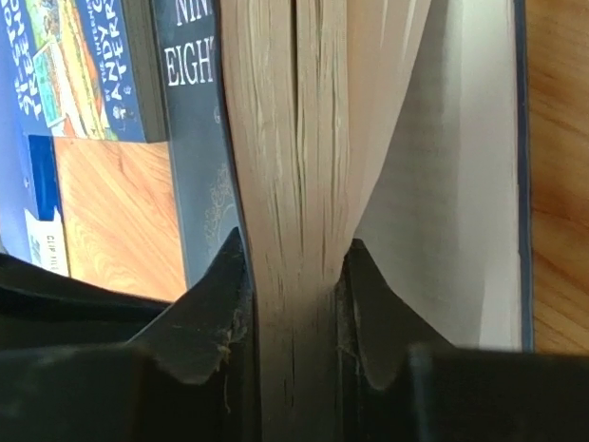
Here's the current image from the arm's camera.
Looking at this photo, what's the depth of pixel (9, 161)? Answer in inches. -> 19.9 inches
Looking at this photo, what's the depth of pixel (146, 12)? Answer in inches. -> 8.7 inches
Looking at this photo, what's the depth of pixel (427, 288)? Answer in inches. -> 6.0 inches
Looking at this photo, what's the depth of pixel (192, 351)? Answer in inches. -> 3.2 inches
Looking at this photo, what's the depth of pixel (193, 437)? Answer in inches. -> 2.0 inches
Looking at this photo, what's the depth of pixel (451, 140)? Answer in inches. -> 5.4 inches
